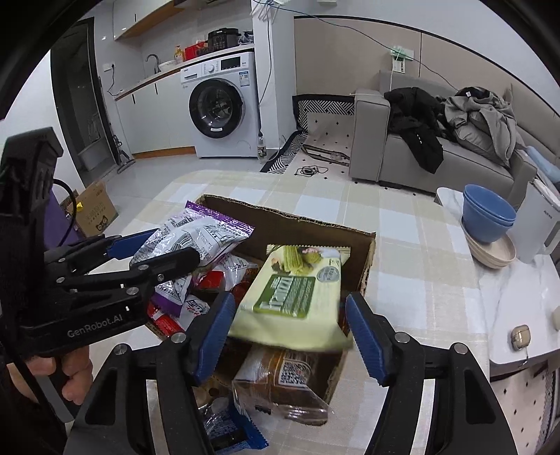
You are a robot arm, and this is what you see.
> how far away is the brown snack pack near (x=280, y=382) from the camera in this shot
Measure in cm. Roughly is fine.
10 cm
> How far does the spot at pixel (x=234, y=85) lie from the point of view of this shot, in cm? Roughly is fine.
142 cm
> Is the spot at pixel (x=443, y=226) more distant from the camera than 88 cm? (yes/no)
no
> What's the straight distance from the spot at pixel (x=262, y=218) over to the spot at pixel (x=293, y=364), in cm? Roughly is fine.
17 cm
